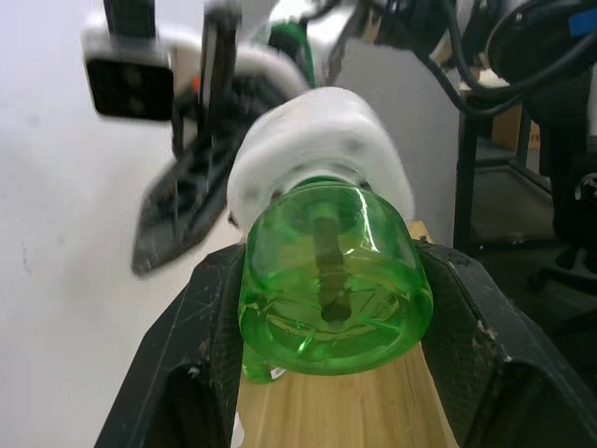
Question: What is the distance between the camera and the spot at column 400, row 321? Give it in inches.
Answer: 3.0 in

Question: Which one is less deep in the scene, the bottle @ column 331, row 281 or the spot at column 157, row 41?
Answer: the bottle @ column 331, row 281

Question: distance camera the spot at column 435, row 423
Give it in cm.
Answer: 26.7 cm

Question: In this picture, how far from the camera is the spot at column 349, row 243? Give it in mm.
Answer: 74 mm

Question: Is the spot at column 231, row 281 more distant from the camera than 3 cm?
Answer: yep

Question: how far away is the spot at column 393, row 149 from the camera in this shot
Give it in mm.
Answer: 114 mm

